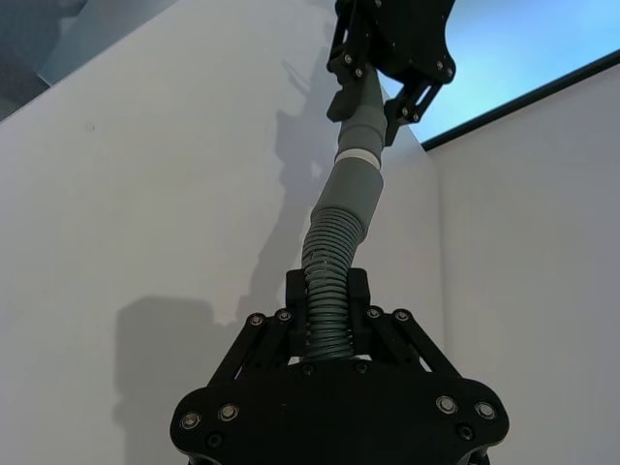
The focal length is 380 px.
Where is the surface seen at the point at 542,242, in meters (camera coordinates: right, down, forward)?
(0.368, 0.017, 0.601)

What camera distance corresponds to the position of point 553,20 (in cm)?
82.3

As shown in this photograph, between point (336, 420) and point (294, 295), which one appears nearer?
point (336, 420)

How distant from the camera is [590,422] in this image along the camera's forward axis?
0.430 metres

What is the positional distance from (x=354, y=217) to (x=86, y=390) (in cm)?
15.8

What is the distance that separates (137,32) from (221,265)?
18.4 cm

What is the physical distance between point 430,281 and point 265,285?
15.27 inches

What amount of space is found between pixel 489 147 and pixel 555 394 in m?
0.519

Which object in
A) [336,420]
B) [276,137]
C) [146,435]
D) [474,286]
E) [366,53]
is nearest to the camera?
[336,420]

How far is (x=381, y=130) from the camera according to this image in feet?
0.739

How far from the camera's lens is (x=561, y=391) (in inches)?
18.31

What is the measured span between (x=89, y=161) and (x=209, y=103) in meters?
0.129

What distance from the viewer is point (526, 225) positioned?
0.640 metres

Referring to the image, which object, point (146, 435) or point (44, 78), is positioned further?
point (44, 78)

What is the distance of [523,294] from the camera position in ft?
1.876

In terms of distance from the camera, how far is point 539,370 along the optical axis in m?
0.495

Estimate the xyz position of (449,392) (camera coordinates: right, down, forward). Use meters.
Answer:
(0.041, 0.048, 0.114)

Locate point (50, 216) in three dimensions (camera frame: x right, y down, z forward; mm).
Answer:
(-133, -8, 193)

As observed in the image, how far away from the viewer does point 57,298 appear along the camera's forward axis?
0.189 meters

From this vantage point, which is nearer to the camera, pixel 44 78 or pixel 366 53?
pixel 366 53

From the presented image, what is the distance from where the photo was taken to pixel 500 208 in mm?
697

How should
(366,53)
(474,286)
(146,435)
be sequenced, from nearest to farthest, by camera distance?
(146,435) < (366,53) < (474,286)

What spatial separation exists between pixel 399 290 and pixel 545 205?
32.4 cm
